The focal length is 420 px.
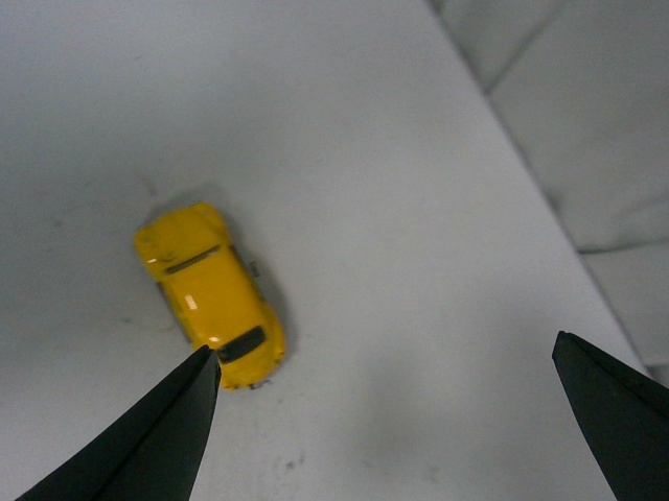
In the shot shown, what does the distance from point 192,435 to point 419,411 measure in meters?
0.203

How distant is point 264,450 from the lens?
232mm

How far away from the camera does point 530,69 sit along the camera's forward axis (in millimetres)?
277

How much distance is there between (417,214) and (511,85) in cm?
11.8

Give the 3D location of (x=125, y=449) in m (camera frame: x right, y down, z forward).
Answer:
(-0.034, 0.032, 0.067)

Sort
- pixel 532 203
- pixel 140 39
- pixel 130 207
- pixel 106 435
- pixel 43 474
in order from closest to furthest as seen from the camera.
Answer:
pixel 106 435 < pixel 43 474 < pixel 130 207 < pixel 140 39 < pixel 532 203

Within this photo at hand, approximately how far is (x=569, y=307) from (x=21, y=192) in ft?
1.218

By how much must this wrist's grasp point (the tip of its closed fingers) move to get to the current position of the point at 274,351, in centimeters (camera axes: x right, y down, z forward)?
(-4.1, 3.0, 12.7)

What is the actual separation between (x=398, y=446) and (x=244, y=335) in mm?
121

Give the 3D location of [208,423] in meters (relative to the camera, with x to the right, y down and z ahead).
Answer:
(-0.029, 0.038, 0.094)

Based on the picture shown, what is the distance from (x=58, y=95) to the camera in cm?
25.7

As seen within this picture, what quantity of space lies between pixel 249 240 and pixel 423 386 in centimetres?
14.5

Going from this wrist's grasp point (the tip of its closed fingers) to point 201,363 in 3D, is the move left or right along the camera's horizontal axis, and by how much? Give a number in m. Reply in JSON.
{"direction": "left", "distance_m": 0.037}

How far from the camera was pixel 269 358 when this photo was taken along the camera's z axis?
0.225 m

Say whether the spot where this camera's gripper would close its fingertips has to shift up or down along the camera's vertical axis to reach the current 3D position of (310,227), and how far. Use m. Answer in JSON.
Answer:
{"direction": "up", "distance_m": 0.041}

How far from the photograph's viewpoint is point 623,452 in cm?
8.0

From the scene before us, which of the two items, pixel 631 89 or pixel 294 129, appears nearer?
pixel 631 89

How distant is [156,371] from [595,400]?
0.208m

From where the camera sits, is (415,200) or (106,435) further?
(415,200)

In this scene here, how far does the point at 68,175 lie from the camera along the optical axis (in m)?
0.243

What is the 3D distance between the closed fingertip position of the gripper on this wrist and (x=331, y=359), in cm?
16.1

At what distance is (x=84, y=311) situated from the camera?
0.728 feet

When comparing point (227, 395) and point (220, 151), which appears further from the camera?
point (220, 151)

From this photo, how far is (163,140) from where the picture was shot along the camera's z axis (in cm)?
26.7

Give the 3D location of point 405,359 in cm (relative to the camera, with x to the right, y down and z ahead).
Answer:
(4.5, 6.7, 26.8)

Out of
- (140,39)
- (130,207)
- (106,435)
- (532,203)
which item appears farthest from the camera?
(532,203)

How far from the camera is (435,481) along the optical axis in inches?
9.90
